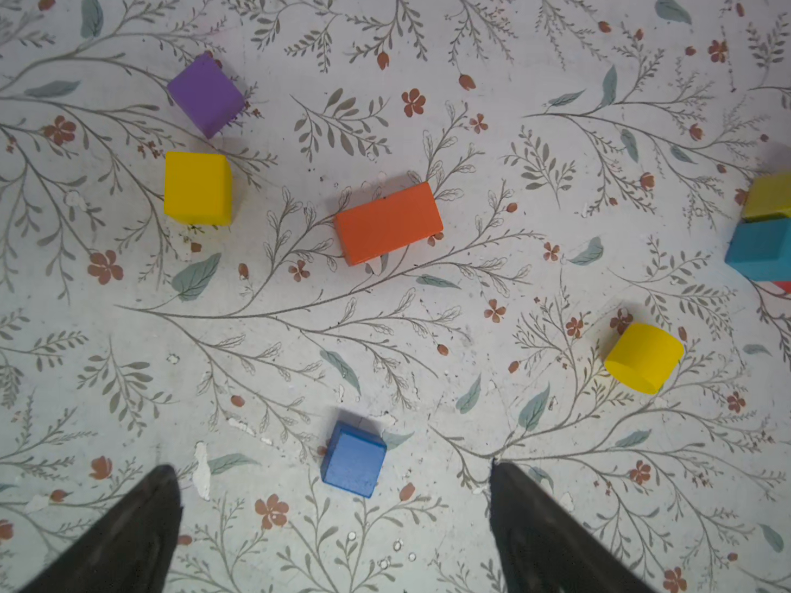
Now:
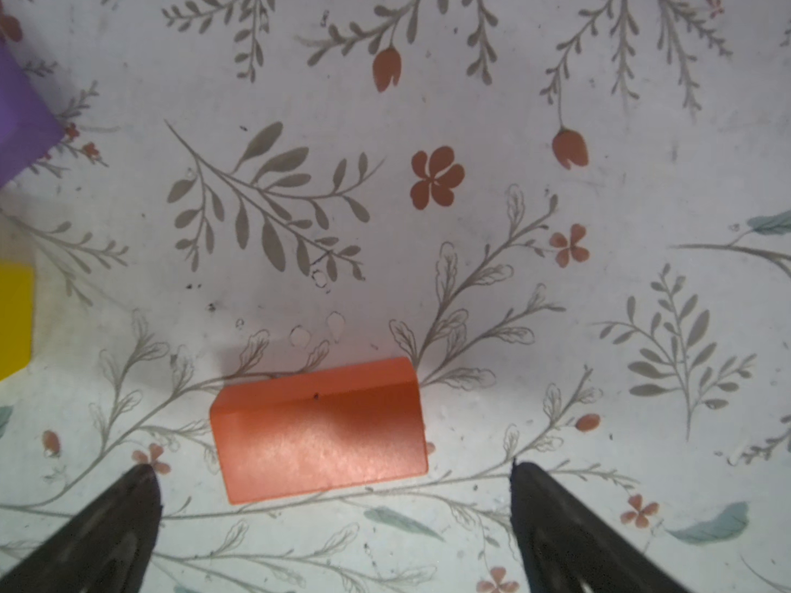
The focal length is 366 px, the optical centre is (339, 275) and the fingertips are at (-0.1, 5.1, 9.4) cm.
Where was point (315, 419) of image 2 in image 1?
[386, 217]
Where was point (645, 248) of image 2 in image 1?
[511, 119]
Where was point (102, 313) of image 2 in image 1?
[266, 191]
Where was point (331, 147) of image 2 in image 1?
[365, 96]
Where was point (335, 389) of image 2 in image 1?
[392, 196]
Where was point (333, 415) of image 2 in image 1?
[394, 214]
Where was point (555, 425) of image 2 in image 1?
[497, 211]
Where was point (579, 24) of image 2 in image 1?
[456, 33]
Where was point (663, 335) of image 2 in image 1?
[531, 158]
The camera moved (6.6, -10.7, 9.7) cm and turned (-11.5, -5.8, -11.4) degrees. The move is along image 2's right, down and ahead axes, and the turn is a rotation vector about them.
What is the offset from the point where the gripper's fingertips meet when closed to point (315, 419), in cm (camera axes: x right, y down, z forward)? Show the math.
In image 1: (386, 217)
Lens distortion: small
Corrected for the turn = (386, 217) rotated by (11.5, 5.8, 11.4) degrees = (447, 152)
Shift in y = 152 − 419 = -267 px
Pixels from centre = 152 − 275 = -123 px
Depth = (focal length × move down − pixels from centre × move ahead) ÷ shift = (366 × (-10.7) − (-123) × 9.7) ÷ (-267) = (-3916.2 − (-1193.1)) ÷ (-267) = -2723.1 ÷ (-267) = 10.2 cm
Right of the camera ≈ -0.7 cm
Down from the camera ≈ 3.8 cm
From the fingertips = (right, down, depth) − fingertips = (-0.7, 3.8, 10.2) − (-0.1, 5.1, 9.4) = (-0.6, -1.3, 0.8) cm
Would the fingertips close on that exact spot? maybe
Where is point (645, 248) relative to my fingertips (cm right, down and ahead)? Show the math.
In image 1: (511, 119)
Lens distortion: small, but non-square pixels can throw off triangulation
Depth by eye ≈ 11.0 cm
Right of the camera = (x − centre x) × depth ÷ focal length = (645 − 339) × 11.0 ÷ 366 = 9.2 cm
Down from the camera = (y − centre y) × depth ÷ focal length = (248 − 275) × 11.0 ÷ 366 = -0.8 cm
From the fingertips = (right, down, depth) − fingertips = (9.2, -0.8, 11.0) − (-0.1, 5.1, 9.4) = (9.3, -5.9, 1.6) cm
Would the fingertips close on that exact spot? no
